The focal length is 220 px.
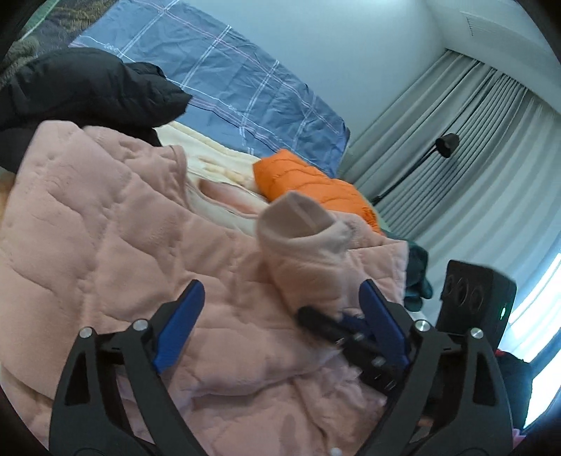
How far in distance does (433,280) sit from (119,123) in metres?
1.406

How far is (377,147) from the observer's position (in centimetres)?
143.9

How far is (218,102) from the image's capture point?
2.462 ft

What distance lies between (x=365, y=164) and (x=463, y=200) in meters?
0.774

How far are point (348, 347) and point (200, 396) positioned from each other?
10.1 centimetres

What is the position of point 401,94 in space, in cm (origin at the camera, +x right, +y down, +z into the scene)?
(98.7, -106.0, 132.8)

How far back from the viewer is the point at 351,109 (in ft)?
4.389

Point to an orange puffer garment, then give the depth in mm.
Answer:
(309, 182), 454 mm

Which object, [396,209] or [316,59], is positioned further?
[396,209]

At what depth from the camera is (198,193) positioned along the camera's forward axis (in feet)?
0.827

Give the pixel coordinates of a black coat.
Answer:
(88, 91)

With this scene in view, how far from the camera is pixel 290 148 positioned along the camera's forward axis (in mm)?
1037

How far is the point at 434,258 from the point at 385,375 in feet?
4.120

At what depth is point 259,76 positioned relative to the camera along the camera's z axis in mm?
832

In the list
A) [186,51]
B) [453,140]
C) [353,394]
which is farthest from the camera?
[453,140]

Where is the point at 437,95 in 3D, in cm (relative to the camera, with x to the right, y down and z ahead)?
(117.5, -96.5, 108.5)

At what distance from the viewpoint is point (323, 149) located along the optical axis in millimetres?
1173

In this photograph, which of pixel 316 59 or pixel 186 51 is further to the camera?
pixel 316 59

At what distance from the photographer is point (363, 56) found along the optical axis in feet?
3.359
